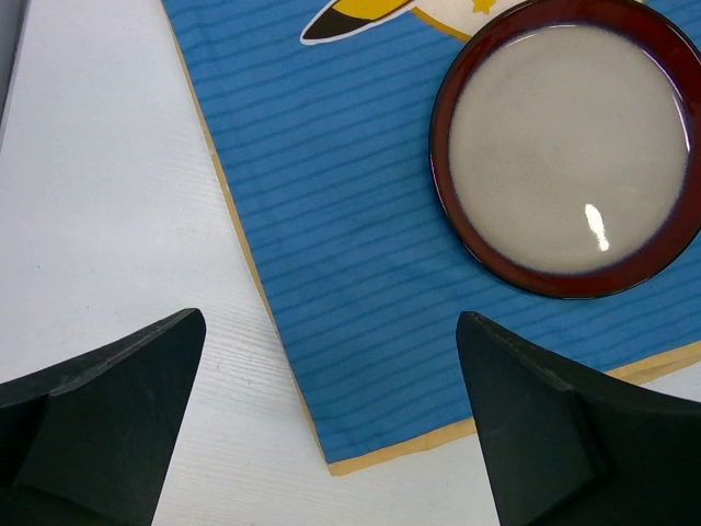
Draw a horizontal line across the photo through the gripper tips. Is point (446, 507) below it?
yes

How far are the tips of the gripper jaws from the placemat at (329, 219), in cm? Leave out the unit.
15.3

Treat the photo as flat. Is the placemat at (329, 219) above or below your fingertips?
above

